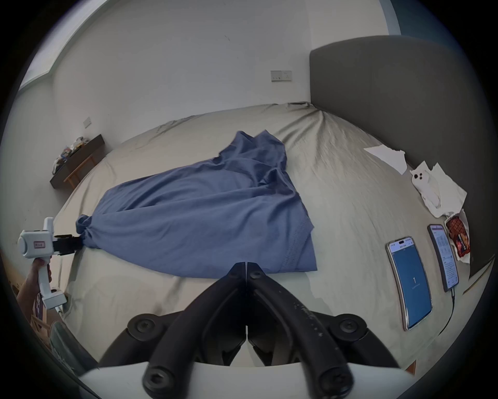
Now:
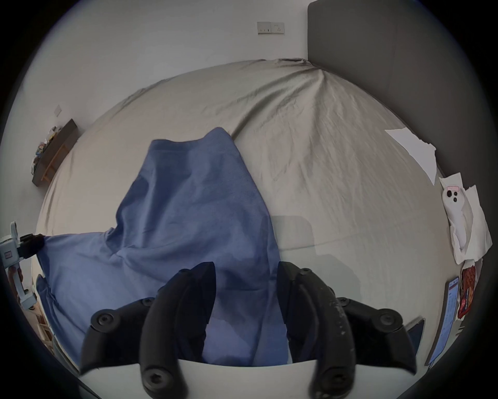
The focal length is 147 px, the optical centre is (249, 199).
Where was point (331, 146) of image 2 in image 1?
[327, 159]
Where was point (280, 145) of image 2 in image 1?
[300, 160]
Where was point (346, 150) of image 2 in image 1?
[335, 161]
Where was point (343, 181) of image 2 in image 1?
[334, 173]
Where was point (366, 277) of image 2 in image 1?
[354, 208]
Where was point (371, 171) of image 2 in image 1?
[350, 169]
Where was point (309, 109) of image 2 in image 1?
[313, 142]
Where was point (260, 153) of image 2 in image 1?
[290, 163]
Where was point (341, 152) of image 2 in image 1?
[333, 162]
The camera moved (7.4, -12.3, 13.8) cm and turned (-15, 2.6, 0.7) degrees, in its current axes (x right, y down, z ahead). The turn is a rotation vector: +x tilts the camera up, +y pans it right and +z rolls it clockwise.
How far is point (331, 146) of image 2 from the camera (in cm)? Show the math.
In image 1: (327, 159)
Lens distortion: too large to triangulate
Depth ≈ 18.8 cm
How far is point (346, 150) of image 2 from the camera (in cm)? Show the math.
In image 1: (335, 161)
Lens distortion: too large to triangulate
Depth ≈ 18.2 cm
